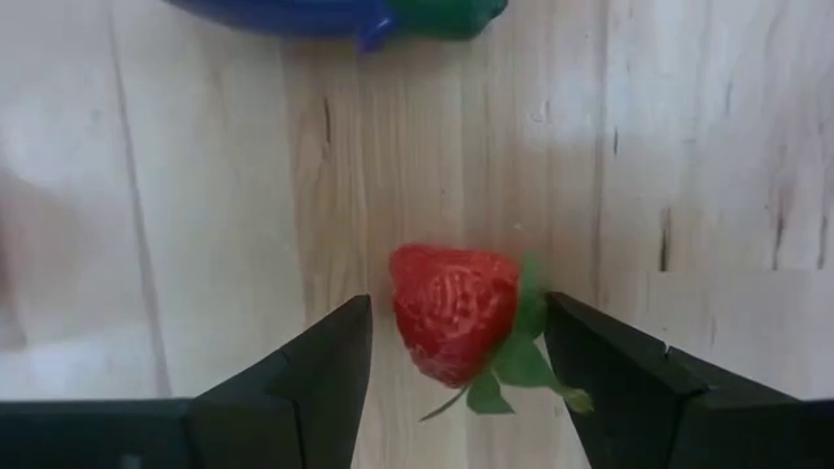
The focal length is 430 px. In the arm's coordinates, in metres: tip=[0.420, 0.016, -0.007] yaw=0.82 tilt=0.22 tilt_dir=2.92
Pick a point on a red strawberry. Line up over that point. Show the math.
Red strawberry: pixel (456, 285)
Spot straight below the gripper: (460, 308)
Gap right in the image ≈ 0.000 m
Gap up in the image ≈ 0.011 m
Image right, in the arm's axes = (cos(yaw), sin(yaw)) = (cos(0.82), sin(0.82)) = (0.682, 0.731)
Image up, in the arm's axes = (-sin(yaw), cos(yaw)) = (-0.731, 0.682)
Move = gap right * image right + gap up * image up = 0.000 * (0.682, 0.731) + 0.011 * (-0.731, 0.682) = (-0.008, 0.008) m
Goal = tip + move = (0.420, 0.016) + (-0.008, 0.008) = (0.412, 0.024) m
Length of the move = sqrt((-0.008)^2 + 0.008^2) = 0.011 m
Lined up already (within 0.02 m)? 0.011 < 0.02, so yes
